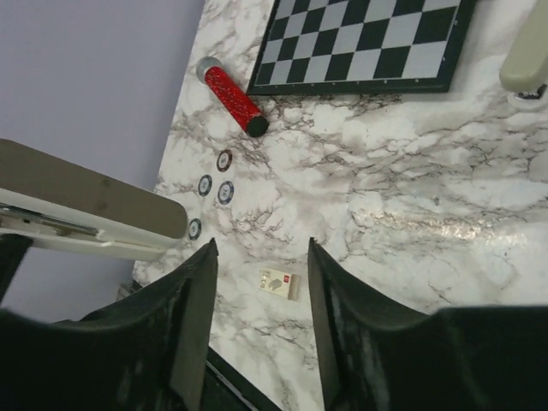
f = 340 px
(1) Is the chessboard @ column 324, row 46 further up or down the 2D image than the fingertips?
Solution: up
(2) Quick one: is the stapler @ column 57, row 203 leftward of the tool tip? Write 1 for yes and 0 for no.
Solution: 1
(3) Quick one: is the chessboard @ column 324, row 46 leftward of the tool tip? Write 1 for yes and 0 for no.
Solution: 0
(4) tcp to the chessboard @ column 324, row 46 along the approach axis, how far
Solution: approx. 35.5cm
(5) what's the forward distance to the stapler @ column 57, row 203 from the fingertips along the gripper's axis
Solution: approx. 1.7cm
